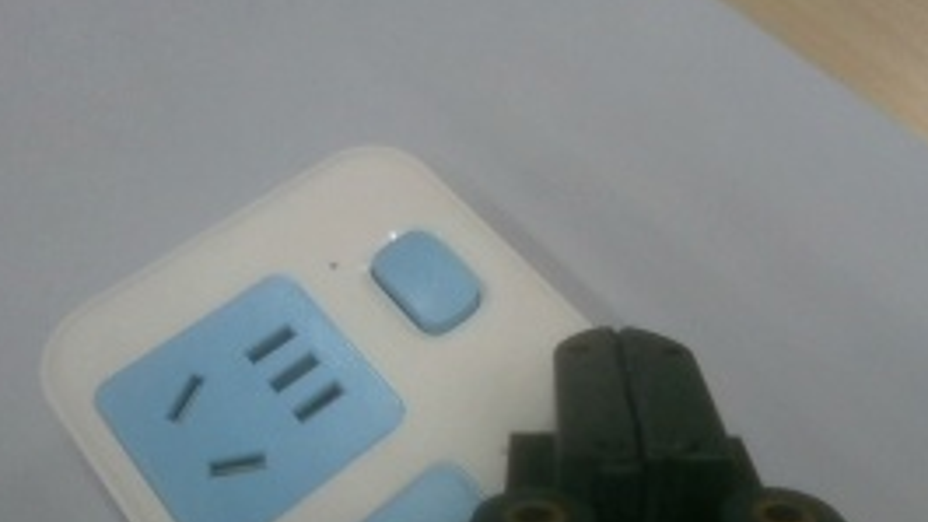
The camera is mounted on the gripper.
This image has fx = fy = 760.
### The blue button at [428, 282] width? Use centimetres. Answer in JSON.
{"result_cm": 1.2}

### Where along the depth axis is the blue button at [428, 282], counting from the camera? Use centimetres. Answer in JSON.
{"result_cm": 12.4}

